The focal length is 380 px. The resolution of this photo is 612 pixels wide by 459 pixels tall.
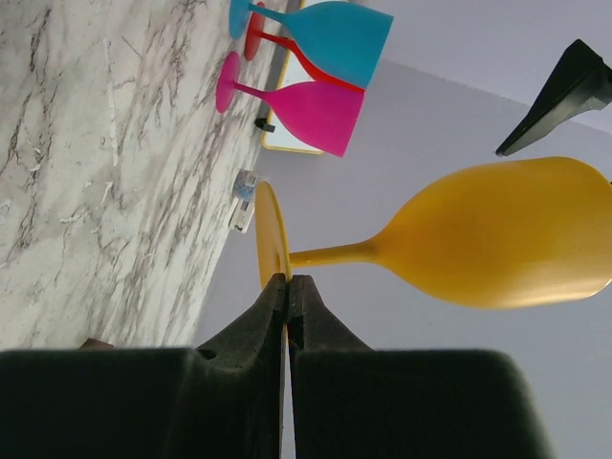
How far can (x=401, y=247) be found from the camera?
0.179 meters

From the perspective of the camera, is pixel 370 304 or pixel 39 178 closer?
pixel 39 178

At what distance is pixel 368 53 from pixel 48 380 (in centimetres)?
41.5

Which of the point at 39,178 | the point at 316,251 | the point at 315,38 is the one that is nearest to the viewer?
the point at 316,251

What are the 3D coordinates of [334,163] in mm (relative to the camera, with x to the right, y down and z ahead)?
(61, -158, 874)

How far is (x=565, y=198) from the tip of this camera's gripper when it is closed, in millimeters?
132

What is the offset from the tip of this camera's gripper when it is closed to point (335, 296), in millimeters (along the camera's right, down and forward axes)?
(68, 128, 691)

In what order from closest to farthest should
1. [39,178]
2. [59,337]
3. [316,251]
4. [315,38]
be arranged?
[316,251]
[39,178]
[59,337]
[315,38]

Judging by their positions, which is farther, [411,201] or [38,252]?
[38,252]

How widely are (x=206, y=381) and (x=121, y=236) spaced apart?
326mm

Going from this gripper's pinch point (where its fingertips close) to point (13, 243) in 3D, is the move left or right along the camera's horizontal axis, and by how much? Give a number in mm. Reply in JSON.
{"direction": "left", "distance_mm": 152}

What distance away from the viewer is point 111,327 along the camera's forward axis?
363 mm

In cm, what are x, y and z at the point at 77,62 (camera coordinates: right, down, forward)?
(-12.6, -9.2, 20.3)

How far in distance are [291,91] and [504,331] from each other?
72.5 cm

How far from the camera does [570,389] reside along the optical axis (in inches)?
32.75

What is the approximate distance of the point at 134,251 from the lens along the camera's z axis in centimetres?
36.0

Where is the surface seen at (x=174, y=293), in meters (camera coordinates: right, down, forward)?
(-0.193, 0.090, 0.545)

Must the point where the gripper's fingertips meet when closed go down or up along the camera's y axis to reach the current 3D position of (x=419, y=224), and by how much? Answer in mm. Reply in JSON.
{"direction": "up", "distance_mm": 22}

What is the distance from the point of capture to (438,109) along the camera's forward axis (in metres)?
0.896

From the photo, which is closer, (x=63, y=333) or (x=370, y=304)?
(x=63, y=333)

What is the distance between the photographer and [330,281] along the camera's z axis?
0.844m

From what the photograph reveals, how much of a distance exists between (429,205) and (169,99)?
0.252 m

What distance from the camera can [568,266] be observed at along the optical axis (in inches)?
6.63

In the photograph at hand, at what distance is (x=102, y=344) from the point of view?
0.344 metres

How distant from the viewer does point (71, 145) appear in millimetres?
220

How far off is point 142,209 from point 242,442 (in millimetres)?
332

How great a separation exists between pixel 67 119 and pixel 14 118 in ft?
0.118
